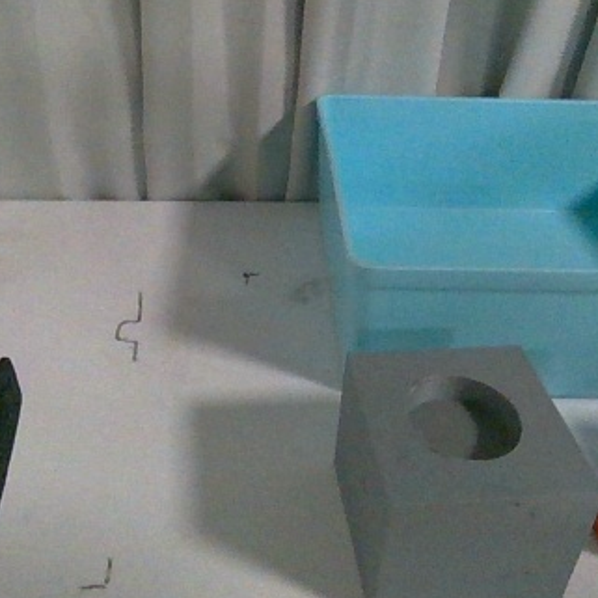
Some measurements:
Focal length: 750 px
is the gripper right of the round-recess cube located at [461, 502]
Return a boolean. false
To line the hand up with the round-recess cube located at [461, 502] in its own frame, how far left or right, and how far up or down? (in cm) 7.9 right / 17.4 down
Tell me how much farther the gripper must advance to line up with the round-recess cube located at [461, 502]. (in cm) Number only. 11.7
